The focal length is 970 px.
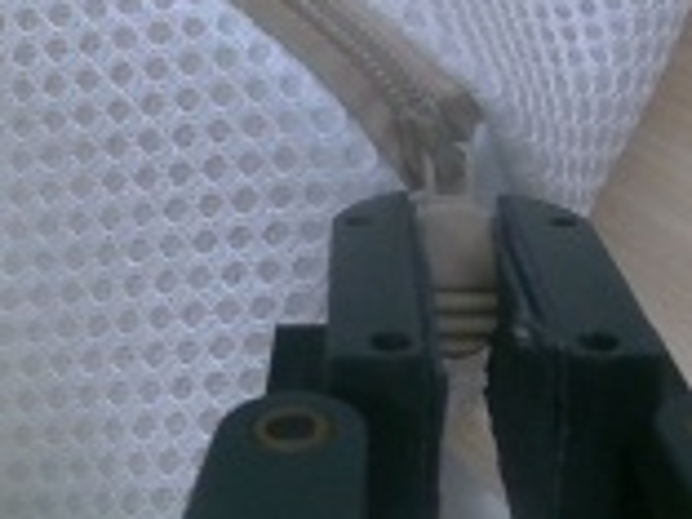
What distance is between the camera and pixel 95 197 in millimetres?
107

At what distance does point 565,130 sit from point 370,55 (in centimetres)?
3.2

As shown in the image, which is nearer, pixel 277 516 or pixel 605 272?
pixel 277 516

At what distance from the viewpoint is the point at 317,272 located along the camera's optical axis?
0.104 m

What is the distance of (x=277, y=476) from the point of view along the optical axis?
6.3 cm

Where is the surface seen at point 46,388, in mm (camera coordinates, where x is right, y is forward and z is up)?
(-33, 108, -14)

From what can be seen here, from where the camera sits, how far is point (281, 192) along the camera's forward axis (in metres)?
0.102

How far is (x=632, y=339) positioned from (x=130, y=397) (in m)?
0.056

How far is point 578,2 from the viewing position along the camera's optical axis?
13.5 cm

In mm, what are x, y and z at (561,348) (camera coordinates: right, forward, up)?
(17, 75, -7)

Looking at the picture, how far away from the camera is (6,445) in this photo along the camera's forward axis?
0.110 meters

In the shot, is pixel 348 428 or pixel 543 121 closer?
pixel 348 428

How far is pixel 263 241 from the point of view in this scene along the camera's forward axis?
103 millimetres

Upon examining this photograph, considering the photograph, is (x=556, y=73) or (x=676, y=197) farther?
(x=676, y=197)

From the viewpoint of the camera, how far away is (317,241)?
4.05 inches

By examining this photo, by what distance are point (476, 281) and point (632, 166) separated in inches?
2.77

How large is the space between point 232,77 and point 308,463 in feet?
0.169

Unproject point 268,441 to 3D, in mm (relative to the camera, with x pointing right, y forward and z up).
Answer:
(-5, 67, -12)

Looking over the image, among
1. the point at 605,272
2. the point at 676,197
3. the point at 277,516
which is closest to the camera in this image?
the point at 277,516

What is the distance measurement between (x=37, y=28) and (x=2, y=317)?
3.3 centimetres

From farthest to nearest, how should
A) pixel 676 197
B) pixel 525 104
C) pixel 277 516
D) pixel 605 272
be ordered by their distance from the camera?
pixel 676 197 > pixel 525 104 > pixel 605 272 > pixel 277 516

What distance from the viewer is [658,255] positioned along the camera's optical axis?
150 millimetres

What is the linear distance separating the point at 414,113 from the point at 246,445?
50mm
